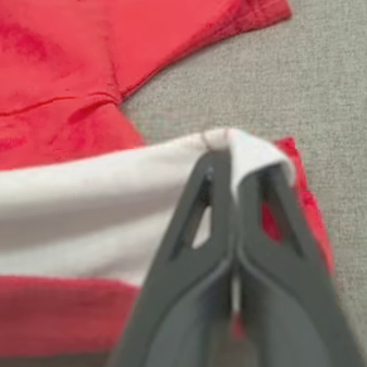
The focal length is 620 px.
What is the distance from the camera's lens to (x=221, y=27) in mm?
270

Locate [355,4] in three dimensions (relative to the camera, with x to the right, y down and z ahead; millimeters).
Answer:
(80, -83, 278)

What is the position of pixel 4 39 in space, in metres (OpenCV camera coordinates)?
(-0.087, -0.070, 0.301)

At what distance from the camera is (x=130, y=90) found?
0.850 feet

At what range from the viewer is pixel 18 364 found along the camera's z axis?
19.0 cm

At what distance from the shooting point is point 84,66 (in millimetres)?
256

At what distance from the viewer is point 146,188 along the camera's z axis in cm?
11.3

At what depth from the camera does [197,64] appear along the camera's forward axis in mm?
267

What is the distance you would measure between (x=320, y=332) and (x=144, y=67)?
0.210m

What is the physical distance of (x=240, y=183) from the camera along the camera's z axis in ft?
0.298

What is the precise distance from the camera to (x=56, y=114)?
0.241m

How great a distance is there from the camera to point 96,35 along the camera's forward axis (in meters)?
0.273

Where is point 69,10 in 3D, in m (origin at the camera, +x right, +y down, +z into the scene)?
(-0.053, -0.082, 0.288)

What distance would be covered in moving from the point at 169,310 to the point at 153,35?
8.65 inches
